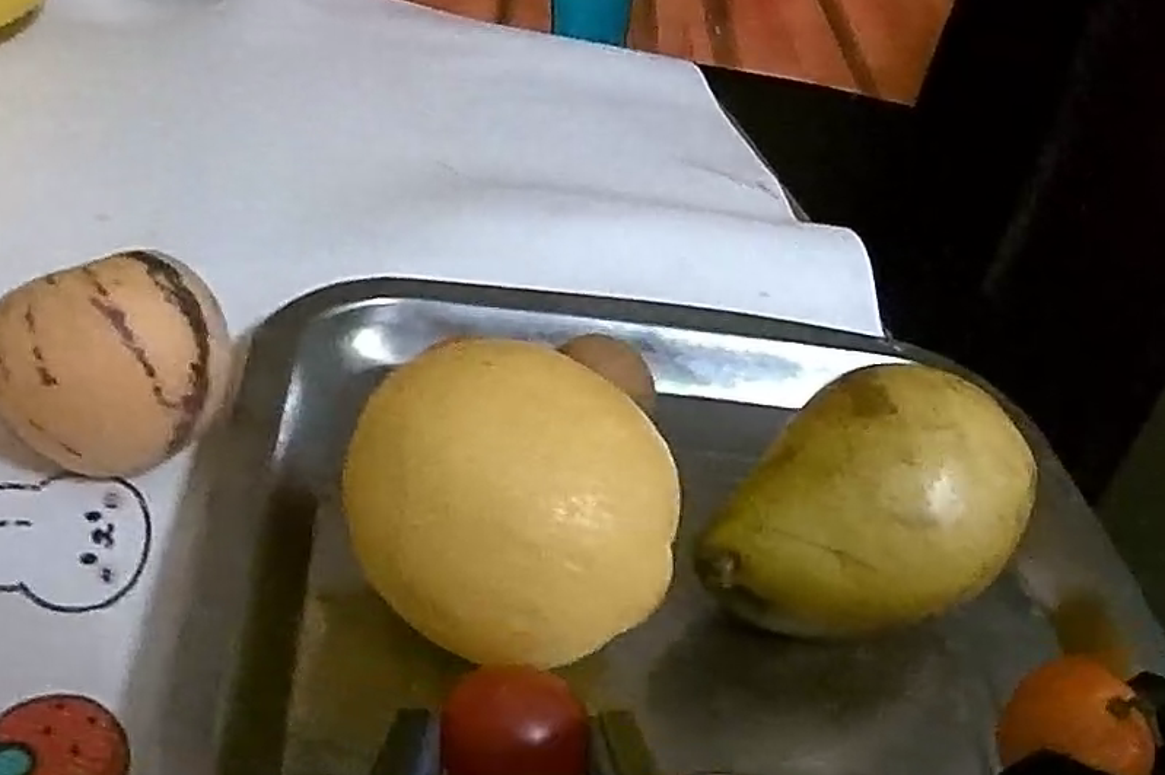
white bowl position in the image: Not in the image.
white cloth in view: Yes.
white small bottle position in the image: Not visible.
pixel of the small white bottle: Not found.
cherry tomato pixel: [516, 733]
pixel of the big yellow lemon: [511, 500]
